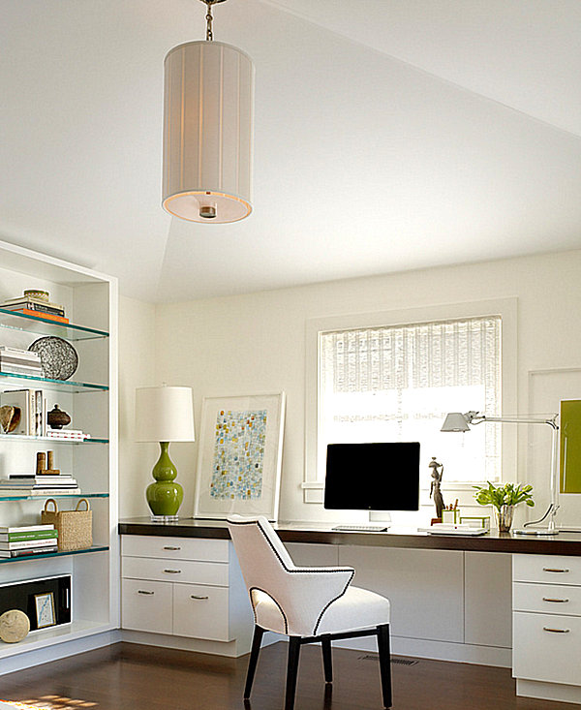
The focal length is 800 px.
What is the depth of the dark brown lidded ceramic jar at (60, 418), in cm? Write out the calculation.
Opposite edges: (50, 410), (66, 426)
Physical size ≈ 14.4 cm
Apparent size = sqrt((66 - 50)^2 + (426 - 410)^2) = 23 px
Distance = focal length * physical size / apparent size = 800 * 14.4 / 23 = 500.9 cm
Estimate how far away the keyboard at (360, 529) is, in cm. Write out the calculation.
Opposite edges: (332, 527), (388, 528)
Physical size ≈ 31.9 cm
Apparent size = sqrt((388 - 332)^2 + (528 - 527)^2) = 56 px
Distance = focal length * physical size / apparent size = 800 * 31.9 / 56 = 455.7 cm
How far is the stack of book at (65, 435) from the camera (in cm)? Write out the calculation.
Opposite edges: (46, 433), (90, 436)
Physical size ≈ 26.9 cm
Apparent size = sqrt((90 - 46)^2 + (436 - 433)^2) = 44 px
Distance = focal length * physical size / apparent size = 800 * 26.9 / 44 = 489.1 cm
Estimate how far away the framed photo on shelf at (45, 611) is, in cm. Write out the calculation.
Opposite edges: (44, 594), (47, 627)
Physical size ≈ 20.4 cm
Apparent size = sqrt((47 - 44)^2 + (627 - 594)^2) = 33 px
Distance = focal length * physical size / apparent size = 800 * 20.4 / 33 = 494.5 cm
